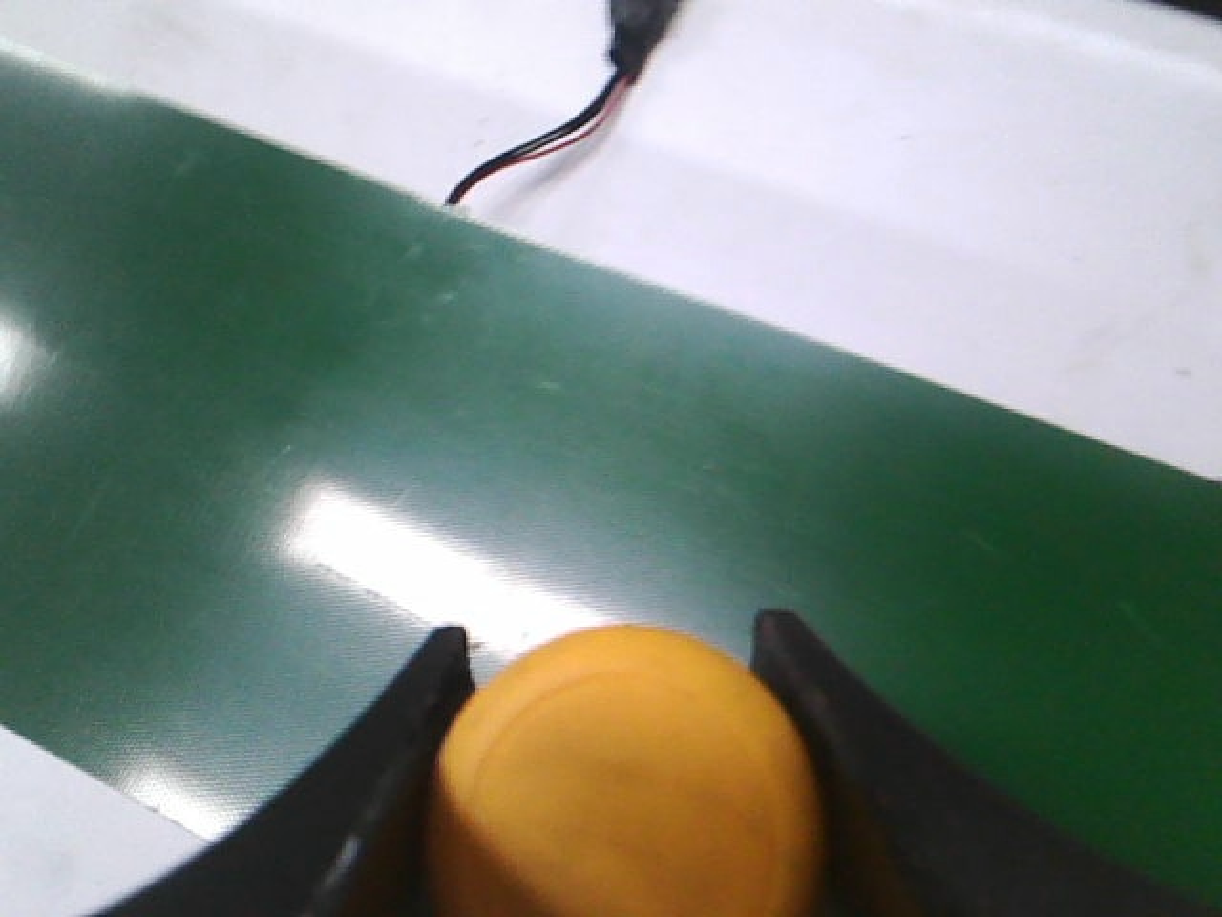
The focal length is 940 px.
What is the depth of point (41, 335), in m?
0.23
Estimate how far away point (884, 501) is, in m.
0.20
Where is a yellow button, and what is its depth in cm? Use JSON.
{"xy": [625, 774], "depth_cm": 8.4}
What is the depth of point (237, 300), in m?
0.23
